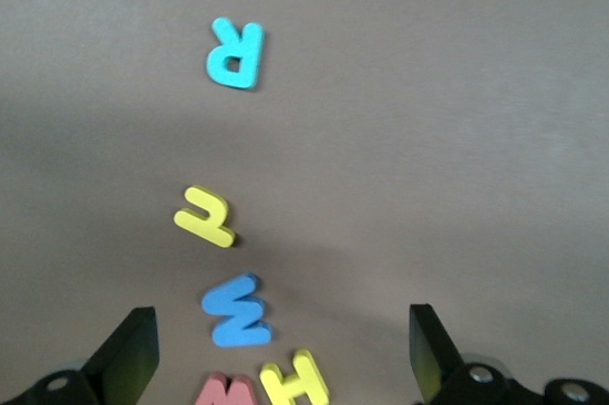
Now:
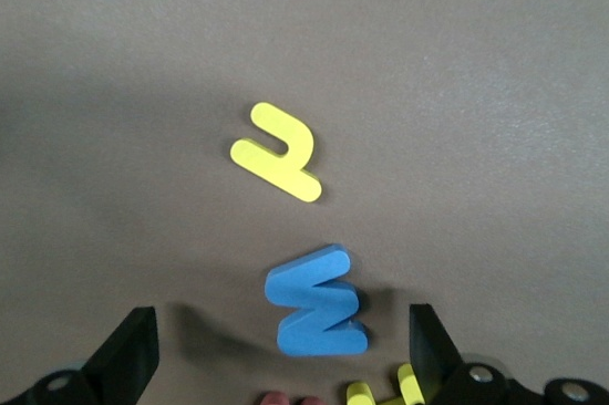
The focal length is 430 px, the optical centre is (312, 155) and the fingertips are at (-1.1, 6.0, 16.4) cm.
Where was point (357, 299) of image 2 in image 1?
[262, 307]
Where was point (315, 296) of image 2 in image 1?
[234, 307]
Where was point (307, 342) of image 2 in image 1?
[232, 337]
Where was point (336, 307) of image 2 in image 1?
[248, 313]
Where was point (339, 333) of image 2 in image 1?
[252, 330]
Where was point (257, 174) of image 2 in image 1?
[190, 231]
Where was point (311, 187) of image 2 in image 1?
[226, 238]
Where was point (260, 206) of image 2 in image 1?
[195, 251]
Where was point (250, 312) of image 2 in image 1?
[192, 321]
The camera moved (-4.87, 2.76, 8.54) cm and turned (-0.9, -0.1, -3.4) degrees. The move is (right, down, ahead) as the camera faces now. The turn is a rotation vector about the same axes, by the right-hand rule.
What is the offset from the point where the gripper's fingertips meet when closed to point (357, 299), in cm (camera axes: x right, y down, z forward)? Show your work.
Same point in image 1: (262, 307)
Lens distortion: small
With the camera's turn undone = (262, 307) rotated by (0.9, 0.1, 3.4) degrees = (254, 296)
Shift in x = 254 - 357 = -103 px
Pixels from centre = 254 - 312 = -58 px
Depth = (focal length * move right - pixels from centre * move ahead) / shift = (430 * (-4.87) - (-58) * 8.54) / (-103) = (-2094.1 - (-495.32)) / (-103) = -1598.78 / (-103) = 15.5 cm
Right of the camera = (x - centre x) * depth / focal length = (357 - 312) * 15.5 / 430 = 1.6 cm
Down from the camera = (y - centre y) * depth / focal length = (299 - 155) * 15.5 / 430 = 5.2 cm
Offset = (right, down, depth) - fingertips = (1.6, 5.2, 15.5) - (-1.1, 6.0, 16.4) = (2.7, -0.8, -0.9) cm
Between the fingers? maybe
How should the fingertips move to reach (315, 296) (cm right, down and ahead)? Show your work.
Same point in image 1: (234, 307)
Lens distortion: small
With the camera's turn undone = (234, 307) rotated by (0.9, 0.1, 3.4) degrees = (227, 295)
Shift in x = 227 - 315 = -88 px
Pixels from centre = 227 - 312 = -85 px
Depth = (focal length * move right - pixels from centre * move ahead) / shift = (430 * (-4.87) - (-85) * 8.54) / (-88) = (-2094.1 - (-725.9)) / (-88) = -1368.2 / (-88) = 15.5 cm
Right of the camera = (x - centre x) * depth / focal length = (315 - 312) * 15.5 / 430 = 0.1 cm
Down from the camera = (y - centre y) * depth / focal length = (296 - 155) * 15.5 / 430 = 5.1 cm
Offset = (right, down, depth) - fingertips = (0.1, 5.1, 15.5) - (-1.1, 6.0, 16.4) = (1.2, -0.9, -0.9) cm
Between the fingers? yes
